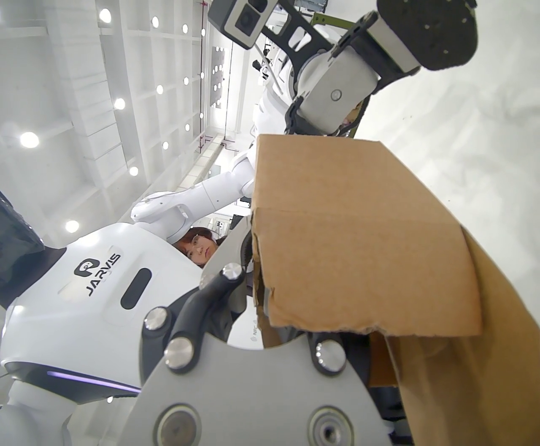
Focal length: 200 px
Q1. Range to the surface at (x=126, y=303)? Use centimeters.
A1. 29.6 cm.

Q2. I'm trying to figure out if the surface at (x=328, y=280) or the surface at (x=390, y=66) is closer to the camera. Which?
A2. The surface at (x=328, y=280).

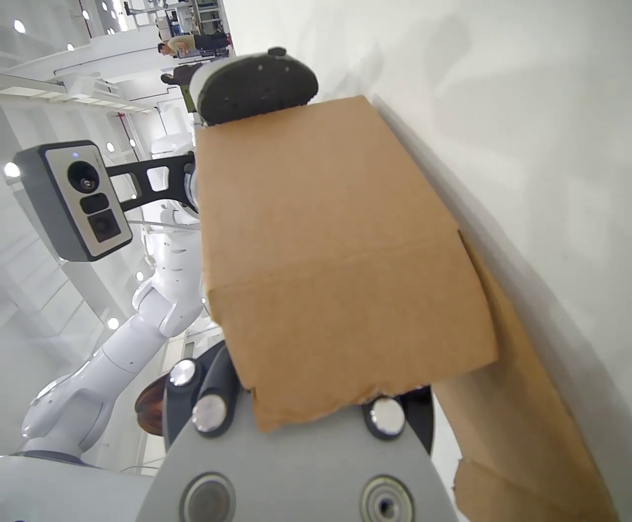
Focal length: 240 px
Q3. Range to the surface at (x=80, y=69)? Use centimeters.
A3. 407.4 cm.

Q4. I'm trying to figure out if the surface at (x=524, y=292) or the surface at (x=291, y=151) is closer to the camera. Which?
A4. The surface at (x=524, y=292).

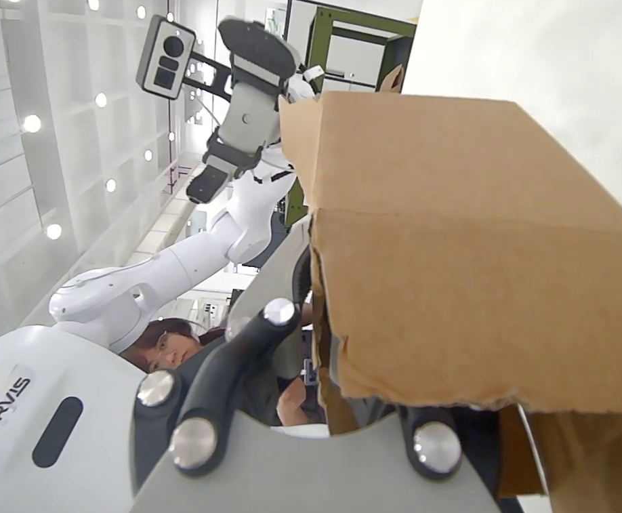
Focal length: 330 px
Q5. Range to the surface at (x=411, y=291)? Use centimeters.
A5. 6.5 cm.

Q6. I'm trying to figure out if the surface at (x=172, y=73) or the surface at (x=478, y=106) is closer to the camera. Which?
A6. The surface at (x=478, y=106).

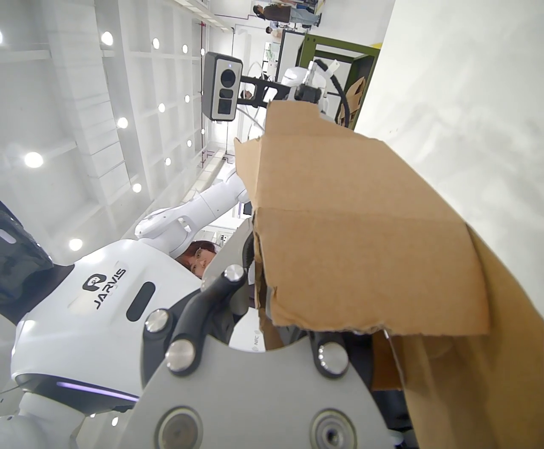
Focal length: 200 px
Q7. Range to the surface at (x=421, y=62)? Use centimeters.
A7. 34.1 cm.

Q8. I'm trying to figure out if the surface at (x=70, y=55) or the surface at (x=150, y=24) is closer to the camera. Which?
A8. The surface at (x=70, y=55).

